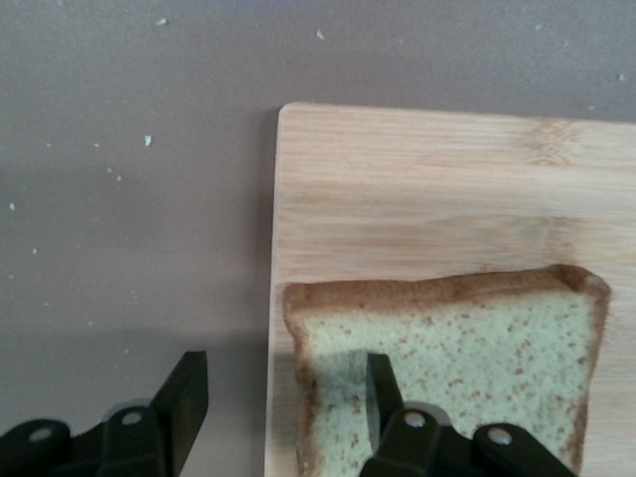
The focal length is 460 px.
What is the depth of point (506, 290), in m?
0.161
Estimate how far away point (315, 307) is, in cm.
15.6
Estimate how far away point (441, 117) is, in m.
0.161
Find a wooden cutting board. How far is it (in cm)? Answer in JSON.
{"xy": [390, 194], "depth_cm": 16.5}
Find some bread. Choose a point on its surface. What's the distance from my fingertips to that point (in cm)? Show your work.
Where the fingertips would meet: pixel (289, 377), depth ≈ 16.4 cm
Bread: pixel (492, 347), depth ≈ 16.1 cm
Forward = object depth - fingertip depth = 16.1 - 16.4 = -0.3 cm
Right of the fingertips ≈ 7.1 cm
Down from the fingertips ≈ -1.1 cm
Straight-line distance = sqrt(forward^2 + right^2 + down^2) = sqrt((-0.3)^2 + 7.1^2 + (-1.1)^2) = 7.2 cm
